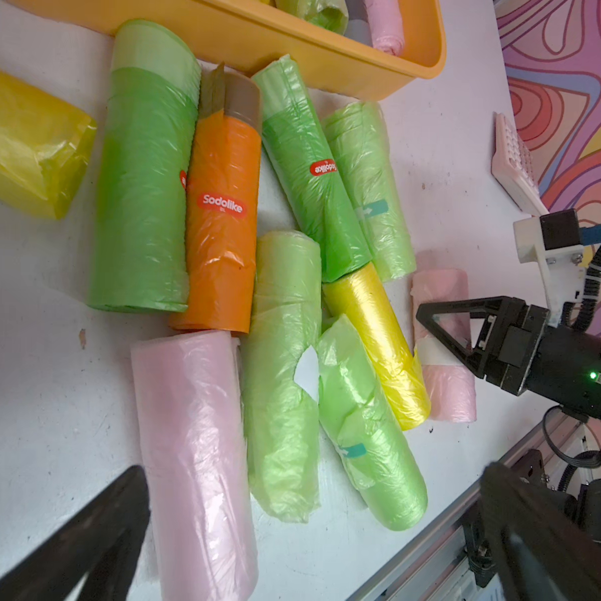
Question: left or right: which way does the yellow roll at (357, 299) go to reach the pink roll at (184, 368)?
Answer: Left

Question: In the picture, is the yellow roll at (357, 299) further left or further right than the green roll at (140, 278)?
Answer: Right

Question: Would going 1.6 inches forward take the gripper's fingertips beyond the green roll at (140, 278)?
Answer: Nope

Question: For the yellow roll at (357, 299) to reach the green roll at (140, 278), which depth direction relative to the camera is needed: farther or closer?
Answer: Closer

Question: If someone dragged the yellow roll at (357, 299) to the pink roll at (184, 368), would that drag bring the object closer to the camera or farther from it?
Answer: Closer

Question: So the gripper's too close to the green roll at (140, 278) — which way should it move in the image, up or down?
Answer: Down

